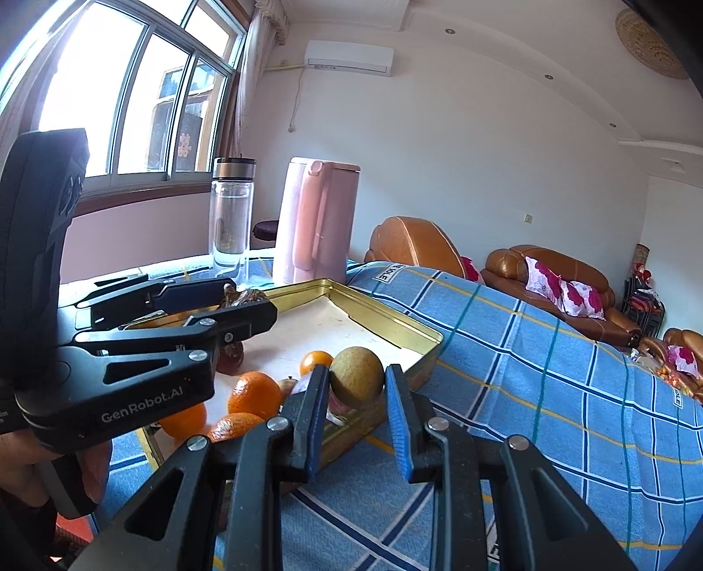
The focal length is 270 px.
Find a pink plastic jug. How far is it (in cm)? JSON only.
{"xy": [313, 238], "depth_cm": 36.7}
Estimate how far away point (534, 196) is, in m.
2.227
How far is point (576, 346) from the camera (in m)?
0.300
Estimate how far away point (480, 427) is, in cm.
22.4
